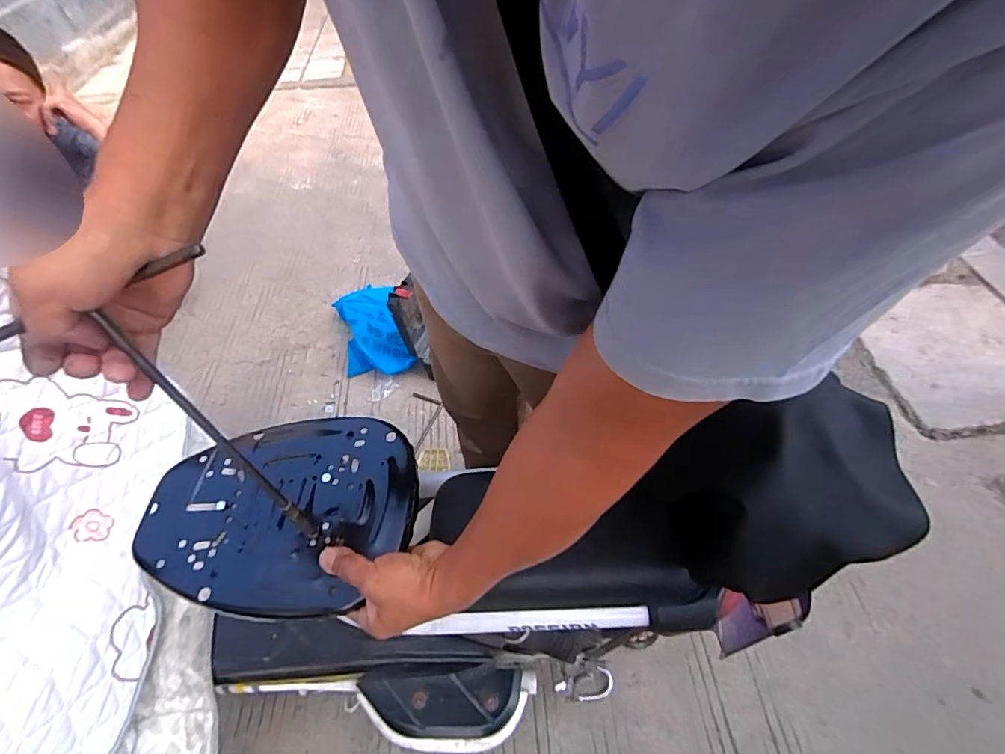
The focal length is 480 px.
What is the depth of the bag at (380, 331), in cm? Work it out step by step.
Endpoints: (368, 285), (386, 375)
Physical size ≈ 29.5 cm
Apparent size = √((386 - 368)² + (375 - 285)²) = 92 px
Depth = focal length × physical size / apparent size = 480 × 29.5 / 92 = 153.9 cm
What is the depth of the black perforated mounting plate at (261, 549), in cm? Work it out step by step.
Endpoints: (142, 517), (416, 517)
Physical size ≈ 30.2 cm
Apparent size = 416 - 142 = 274 px
Depth = focal length × physical size / apparent size = 480 × 30.2 / 274 = 52.9 cm
